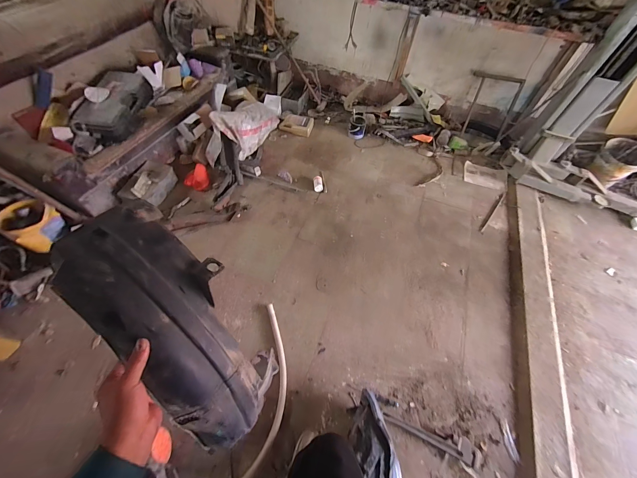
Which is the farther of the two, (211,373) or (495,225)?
(495,225)

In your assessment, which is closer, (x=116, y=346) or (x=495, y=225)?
(x=116, y=346)

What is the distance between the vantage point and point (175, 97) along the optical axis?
2275 mm

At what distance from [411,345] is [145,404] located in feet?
4.695

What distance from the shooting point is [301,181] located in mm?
2238

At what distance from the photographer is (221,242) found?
1.851m

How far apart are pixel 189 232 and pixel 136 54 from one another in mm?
1540

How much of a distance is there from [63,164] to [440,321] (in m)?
2.445

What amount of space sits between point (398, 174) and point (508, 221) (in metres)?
0.925

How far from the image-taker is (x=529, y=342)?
1.563 meters

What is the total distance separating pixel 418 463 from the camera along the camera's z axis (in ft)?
4.099

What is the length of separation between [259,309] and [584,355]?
192.1 centimetres

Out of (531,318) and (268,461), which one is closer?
(268,461)

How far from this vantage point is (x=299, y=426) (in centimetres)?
132.2

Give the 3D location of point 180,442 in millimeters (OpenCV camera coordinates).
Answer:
(-643, 944, 1254)

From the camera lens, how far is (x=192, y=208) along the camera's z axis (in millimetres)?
2065

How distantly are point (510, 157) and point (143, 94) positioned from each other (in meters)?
2.998

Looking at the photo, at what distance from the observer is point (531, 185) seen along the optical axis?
2.202 metres

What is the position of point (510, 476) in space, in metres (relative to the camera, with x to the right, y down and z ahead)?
(0.887, 1.097, 1.246)

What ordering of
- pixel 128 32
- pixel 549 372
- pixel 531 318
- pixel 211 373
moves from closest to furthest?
1. pixel 211 373
2. pixel 549 372
3. pixel 531 318
4. pixel 128 32

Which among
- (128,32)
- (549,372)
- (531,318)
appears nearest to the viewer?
(549,372)

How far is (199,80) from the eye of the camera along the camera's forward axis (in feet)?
7.705

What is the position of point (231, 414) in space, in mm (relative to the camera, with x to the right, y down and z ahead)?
(-187, 374, 577)
